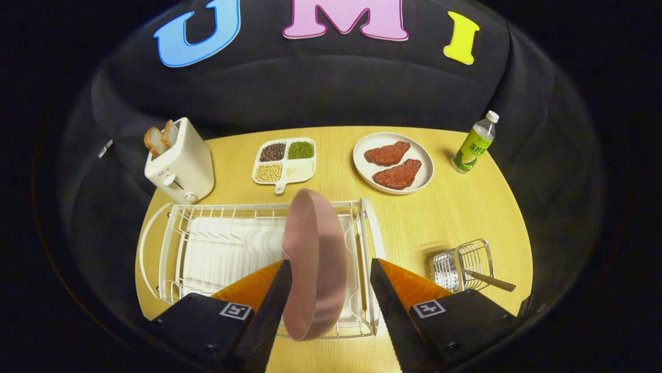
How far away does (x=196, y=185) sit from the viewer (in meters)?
0.338

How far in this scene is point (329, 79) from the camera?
0.461 meters

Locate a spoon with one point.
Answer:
(491,281)

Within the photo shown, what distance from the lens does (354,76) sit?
459mm

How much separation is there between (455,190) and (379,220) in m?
0.228

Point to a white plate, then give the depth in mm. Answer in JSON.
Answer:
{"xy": [371, 147], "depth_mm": 471}

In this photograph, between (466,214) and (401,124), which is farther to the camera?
(401,124)

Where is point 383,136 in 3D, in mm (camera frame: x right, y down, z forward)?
(144, -157, 483)

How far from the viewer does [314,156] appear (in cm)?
45.1

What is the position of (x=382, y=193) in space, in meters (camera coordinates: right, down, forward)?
(0.112, 0.017, 0.396)

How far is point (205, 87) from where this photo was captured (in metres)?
0.389

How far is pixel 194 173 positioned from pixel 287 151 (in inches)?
9.41

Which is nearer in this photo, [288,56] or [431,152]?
[288,56]

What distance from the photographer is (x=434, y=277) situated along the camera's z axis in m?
0.256

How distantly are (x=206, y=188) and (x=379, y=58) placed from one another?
0.608 metres

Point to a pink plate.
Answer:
[315,243]

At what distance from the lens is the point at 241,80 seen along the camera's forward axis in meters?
0.408

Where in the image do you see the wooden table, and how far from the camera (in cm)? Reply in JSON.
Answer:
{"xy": [465, 215], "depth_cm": 34.9}

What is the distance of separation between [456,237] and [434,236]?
0.058m

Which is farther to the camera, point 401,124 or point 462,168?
point 401,124

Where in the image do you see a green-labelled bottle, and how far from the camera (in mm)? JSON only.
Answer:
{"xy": [476, 144], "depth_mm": 338}

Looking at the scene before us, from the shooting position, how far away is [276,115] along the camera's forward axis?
0.542 metres

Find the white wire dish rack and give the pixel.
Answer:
(176, 249)
